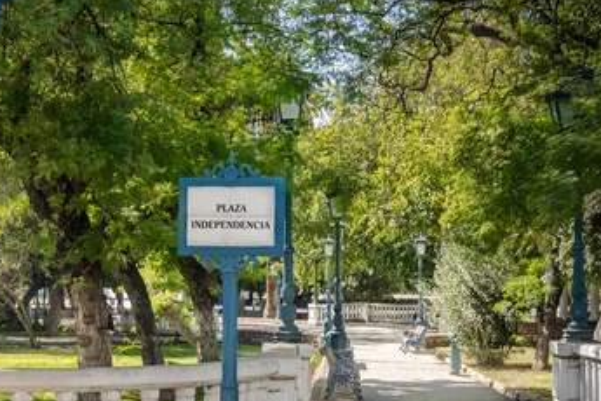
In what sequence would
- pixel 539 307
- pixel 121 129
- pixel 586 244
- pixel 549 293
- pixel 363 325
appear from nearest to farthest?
pixel 121 129 < pixel 586 244 < pixel 549 293 < pixel 539 307 < pixel 363 325

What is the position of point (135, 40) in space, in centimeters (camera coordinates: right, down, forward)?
(-194, -186, 1186)

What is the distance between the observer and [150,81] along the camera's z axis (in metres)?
13.1

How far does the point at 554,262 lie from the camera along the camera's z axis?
2329 cm

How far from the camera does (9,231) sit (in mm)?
27659

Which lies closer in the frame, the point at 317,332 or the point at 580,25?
the point at 580,25

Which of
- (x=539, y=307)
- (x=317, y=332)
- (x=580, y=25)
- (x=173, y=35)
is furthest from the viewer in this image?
(x=317, y=332)

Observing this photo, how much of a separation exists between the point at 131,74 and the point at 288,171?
2.89 metres

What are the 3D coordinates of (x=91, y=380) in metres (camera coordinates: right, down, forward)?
(-1.69, 1.46, 8.14)

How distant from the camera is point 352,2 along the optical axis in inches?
657

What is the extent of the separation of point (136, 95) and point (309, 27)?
5366 millimetres

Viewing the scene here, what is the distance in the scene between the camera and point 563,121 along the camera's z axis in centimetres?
1406

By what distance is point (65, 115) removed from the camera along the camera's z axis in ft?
34.7

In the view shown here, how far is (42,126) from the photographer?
10.2m

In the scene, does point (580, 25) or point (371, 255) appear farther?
point (371, 255)

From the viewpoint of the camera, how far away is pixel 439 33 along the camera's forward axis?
17933 millimetres

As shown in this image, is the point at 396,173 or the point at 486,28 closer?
the point at 486,28

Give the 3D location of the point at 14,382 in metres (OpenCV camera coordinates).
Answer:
(-2.28, 1.45, 7.98)

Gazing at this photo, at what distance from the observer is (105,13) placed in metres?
10.7

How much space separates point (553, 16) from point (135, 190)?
305 inches

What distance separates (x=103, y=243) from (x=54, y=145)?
1850 millimetres

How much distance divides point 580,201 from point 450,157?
7.56 m

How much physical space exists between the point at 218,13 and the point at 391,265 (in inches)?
1735
